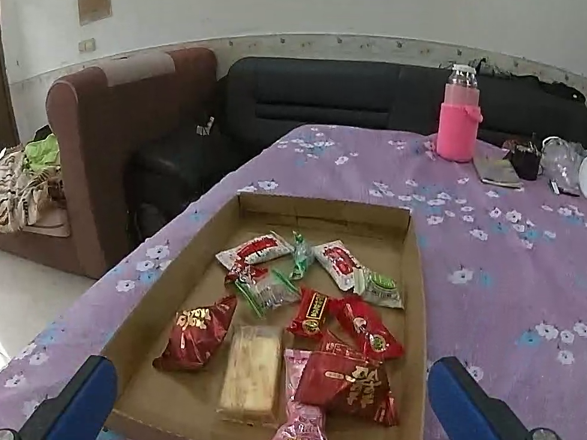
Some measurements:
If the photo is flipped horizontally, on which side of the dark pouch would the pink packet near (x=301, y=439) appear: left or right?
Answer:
right
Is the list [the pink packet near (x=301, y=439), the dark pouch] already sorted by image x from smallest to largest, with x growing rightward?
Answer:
yes
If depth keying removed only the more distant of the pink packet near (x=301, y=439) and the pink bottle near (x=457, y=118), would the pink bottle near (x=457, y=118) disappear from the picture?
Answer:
yes
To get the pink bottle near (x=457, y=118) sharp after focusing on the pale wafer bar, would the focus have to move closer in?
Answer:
no
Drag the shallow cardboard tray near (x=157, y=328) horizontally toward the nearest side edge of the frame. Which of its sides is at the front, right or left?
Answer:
left
